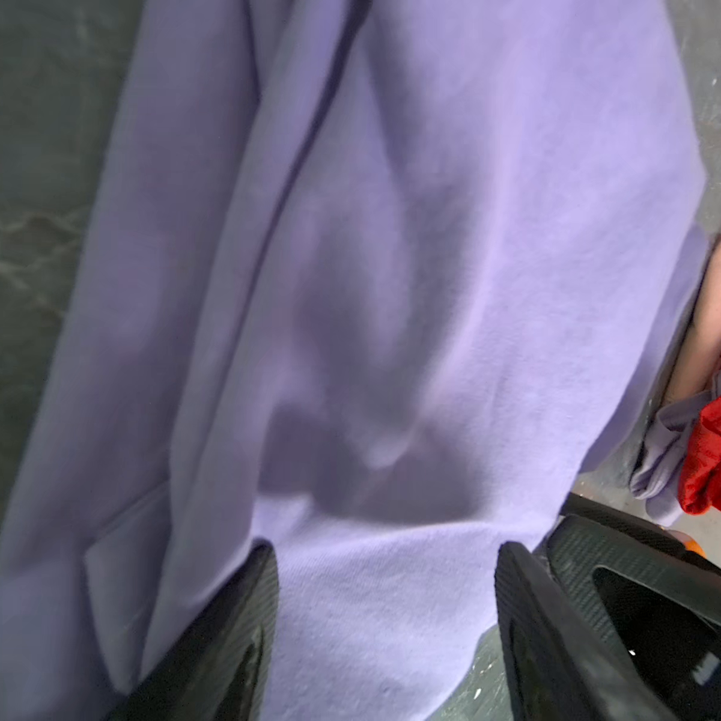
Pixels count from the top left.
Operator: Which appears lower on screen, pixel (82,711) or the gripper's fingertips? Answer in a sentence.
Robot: In the shot, pixel (82,711) appears lower than the gripper's fingertips.
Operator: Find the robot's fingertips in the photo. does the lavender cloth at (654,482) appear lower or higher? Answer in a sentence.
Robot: The lavender cloth at (654,482) is higher in the photo.
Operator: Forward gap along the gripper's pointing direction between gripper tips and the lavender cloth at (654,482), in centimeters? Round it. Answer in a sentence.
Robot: The lavender cloth at (654,482) is 25 centimeters ahead.
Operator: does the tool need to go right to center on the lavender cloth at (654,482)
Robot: Yes.
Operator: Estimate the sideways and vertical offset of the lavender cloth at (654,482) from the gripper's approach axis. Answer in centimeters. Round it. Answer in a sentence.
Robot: The gripper should go 28 centimeters to the right and 22 centimeters down.
